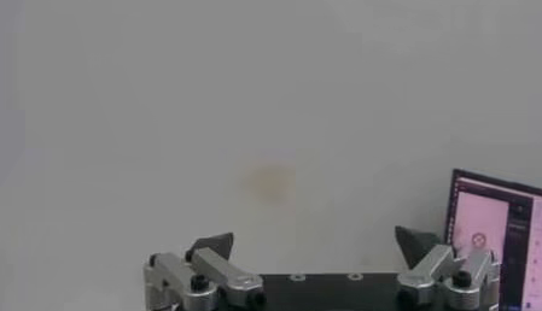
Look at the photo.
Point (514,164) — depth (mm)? 805
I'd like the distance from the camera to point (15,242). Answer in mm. 643
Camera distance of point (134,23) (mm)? 672
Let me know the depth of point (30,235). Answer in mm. 646
